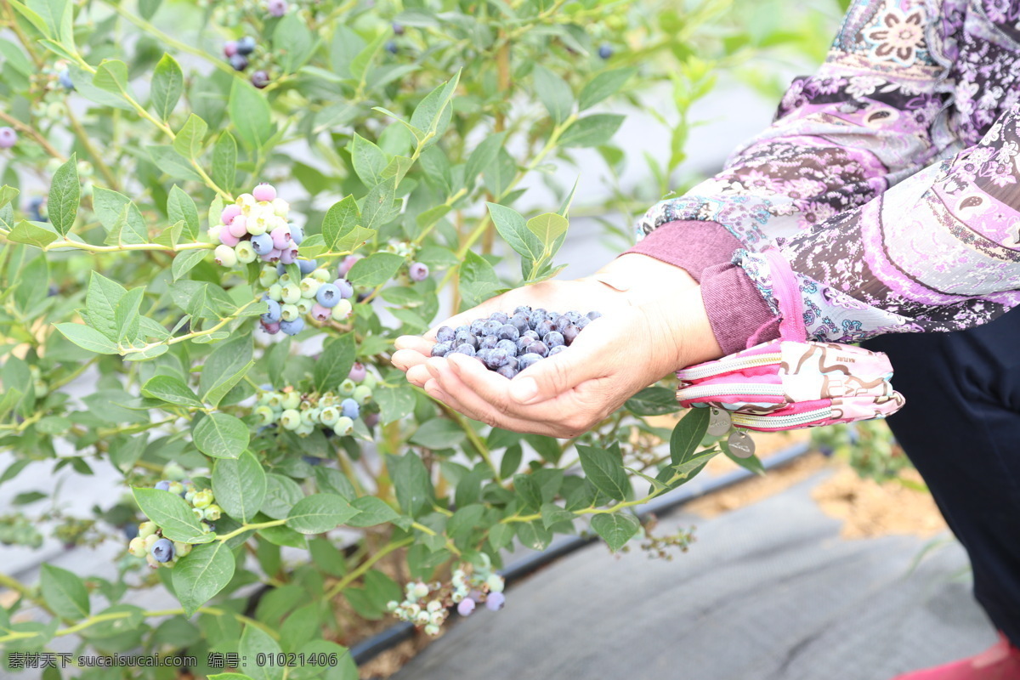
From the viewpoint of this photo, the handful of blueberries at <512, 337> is 583 mm away.
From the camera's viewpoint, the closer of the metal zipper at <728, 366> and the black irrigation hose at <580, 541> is the metal zipper.
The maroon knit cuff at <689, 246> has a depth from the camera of 659 mm.
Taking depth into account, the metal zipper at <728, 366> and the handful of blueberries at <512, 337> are 120 mm apart.
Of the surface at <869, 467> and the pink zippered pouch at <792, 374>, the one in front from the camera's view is the pink zippered pouch at <792, 374>.
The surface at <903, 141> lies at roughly 724 mm from the camera.
